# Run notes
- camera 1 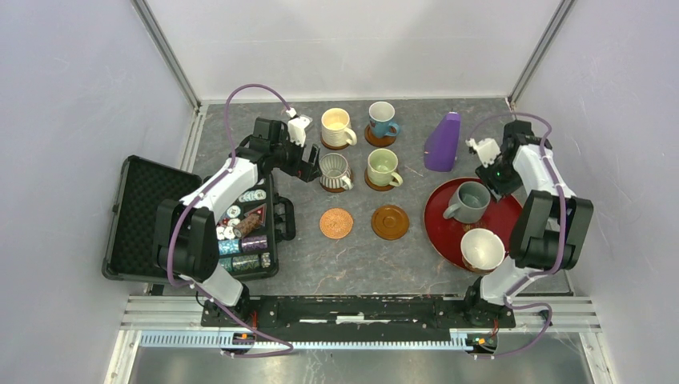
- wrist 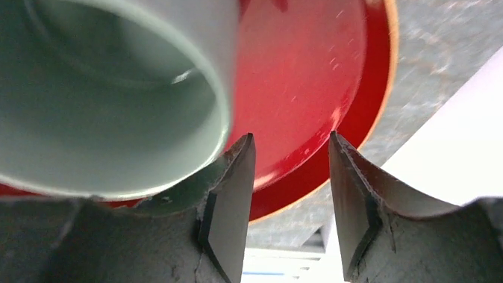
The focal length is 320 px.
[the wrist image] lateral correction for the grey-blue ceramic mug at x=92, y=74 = left: 10.8 cm
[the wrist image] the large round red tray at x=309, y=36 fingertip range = 8.0 cm
